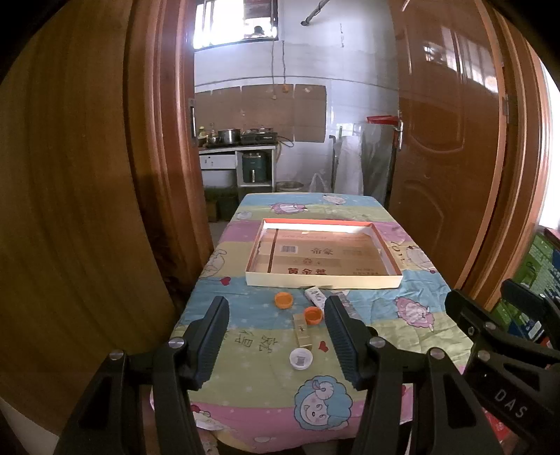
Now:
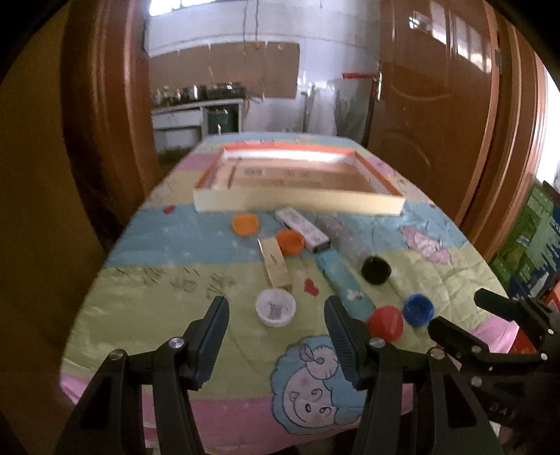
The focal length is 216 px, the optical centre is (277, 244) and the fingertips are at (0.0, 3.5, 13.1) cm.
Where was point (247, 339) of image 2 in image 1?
[282, 376]
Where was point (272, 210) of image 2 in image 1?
[302, 288]
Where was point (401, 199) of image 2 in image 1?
[399, 276]
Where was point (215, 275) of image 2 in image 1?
[264, 337]
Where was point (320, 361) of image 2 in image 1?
[323, 389]
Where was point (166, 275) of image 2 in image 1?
[231, 335]
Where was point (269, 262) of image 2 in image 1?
[298, 330]
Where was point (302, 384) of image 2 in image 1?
[311, 401]
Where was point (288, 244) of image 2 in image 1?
[311, 317]
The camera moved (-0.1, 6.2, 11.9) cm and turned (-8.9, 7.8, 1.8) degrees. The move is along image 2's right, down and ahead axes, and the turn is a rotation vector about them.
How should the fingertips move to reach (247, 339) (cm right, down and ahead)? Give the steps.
In image 1: (282, 376)
Lens distortion: too large to triangulate
Estimated depth ~ 14.8 cm
Right of the camera ~ -2.3 cm
Down from the camera ~ 7.0 cm
From the fingertips = (right, down, depth) - fingertips = (-2.3, 7.0, 14.8) - (0.0, 3.5, 13.1) = (-2.3, 3.5, 1.7) cm
Between the fingers? no
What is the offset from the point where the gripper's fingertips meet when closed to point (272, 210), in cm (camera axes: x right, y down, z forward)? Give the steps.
In image 1: (302, 288)
Lens distortion: small
With the camera's turn undone = (302, 288) rotated by (8.9, -7.8, -1.8) degrees = (273, 253)
Parallax in y = 253 - 210 = 43 px
Pixels from centre = 253 - 244 = 9 px
Depth = (focal length * move down - pixels from centre * move ahead) / parallax = (216 * 6.2 - 9 * 11.9) / 43 = (1339.2 - 107.1) / 43 = 1232.1 / 43 = 28.7 cm
Right of the camera = (x - centre x) * depth / focal length = (272 - 277) * 28.7 / 216 = -0.7 cm
Down from the camera = (y - centre y) * depth / focal length = (210 - 244) * 28.7 / 216 = -4.5 cm
From the fingertips = (right, down, depth) - fingertips = (-0.7, -4.5, 28.7) - (0.0, 3.5, 13.1) = (-0.7, -8.0, 15.6) cm
Between the fingers? no
